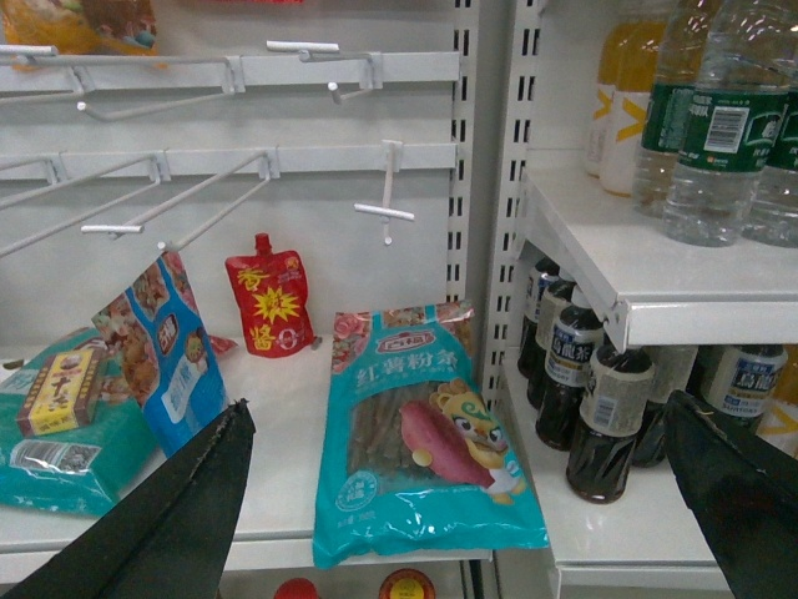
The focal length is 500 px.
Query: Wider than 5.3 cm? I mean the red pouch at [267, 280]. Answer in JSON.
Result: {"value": true}
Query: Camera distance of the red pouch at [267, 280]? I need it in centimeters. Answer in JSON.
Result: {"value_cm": 65.2}
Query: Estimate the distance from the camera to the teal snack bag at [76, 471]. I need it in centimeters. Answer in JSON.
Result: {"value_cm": 45.1}
